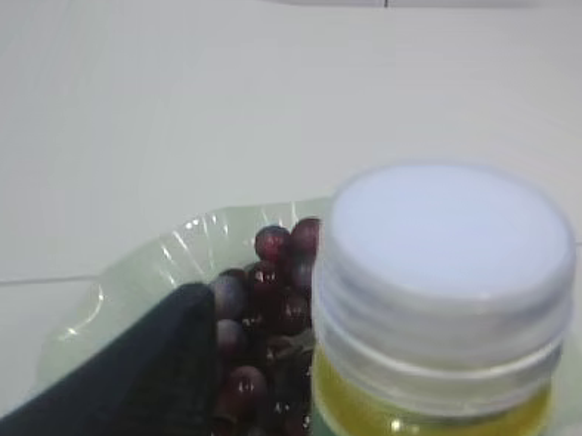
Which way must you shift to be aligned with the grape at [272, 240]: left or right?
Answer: left
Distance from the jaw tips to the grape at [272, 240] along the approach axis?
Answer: 0.199 metres
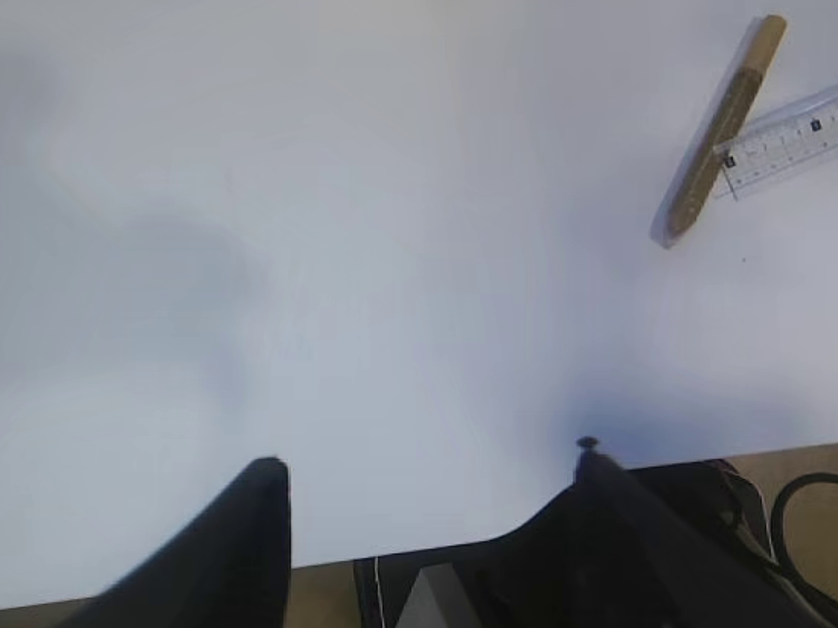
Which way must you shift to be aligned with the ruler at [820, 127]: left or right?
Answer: right
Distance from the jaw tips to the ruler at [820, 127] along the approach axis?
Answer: 0.299 metres
